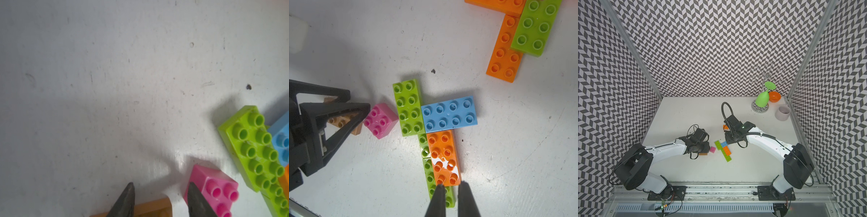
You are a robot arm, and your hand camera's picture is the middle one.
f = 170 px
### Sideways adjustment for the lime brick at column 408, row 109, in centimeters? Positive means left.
3.8

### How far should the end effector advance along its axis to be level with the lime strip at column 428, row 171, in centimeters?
8.4

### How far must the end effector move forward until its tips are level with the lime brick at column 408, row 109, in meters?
0.112

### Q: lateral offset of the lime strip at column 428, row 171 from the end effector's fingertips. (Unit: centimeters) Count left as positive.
1.3

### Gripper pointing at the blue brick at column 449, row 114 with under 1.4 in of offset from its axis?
yes

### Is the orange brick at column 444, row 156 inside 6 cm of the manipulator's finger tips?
no

